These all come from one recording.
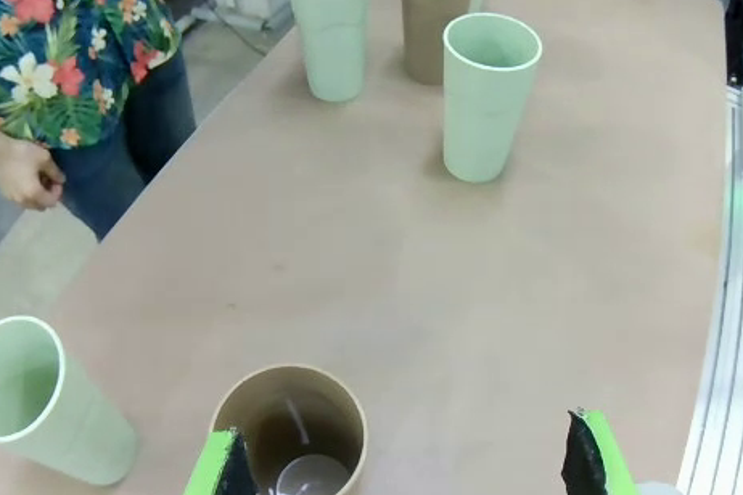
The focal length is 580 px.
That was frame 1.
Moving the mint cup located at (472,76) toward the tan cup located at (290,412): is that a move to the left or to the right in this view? left
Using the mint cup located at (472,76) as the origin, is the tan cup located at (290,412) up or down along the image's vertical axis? down
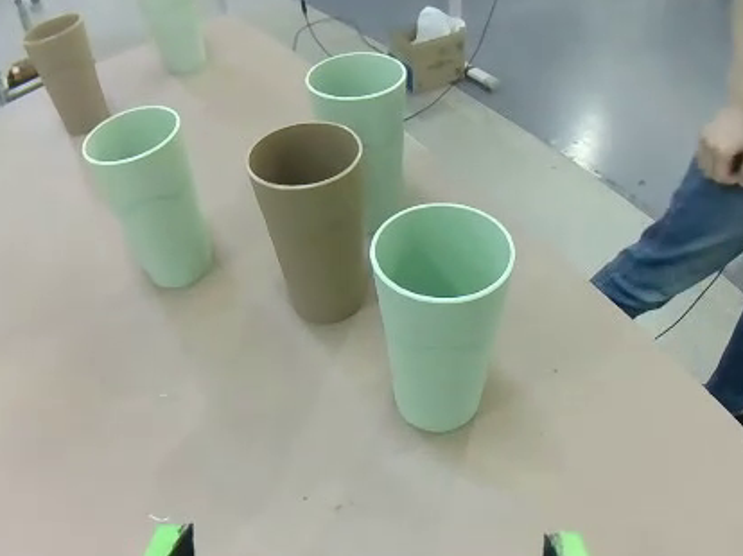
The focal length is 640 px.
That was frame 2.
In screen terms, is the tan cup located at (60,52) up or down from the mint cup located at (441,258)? up
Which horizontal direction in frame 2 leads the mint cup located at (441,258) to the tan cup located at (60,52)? left
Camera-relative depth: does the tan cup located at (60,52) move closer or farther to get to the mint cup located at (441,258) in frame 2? closer
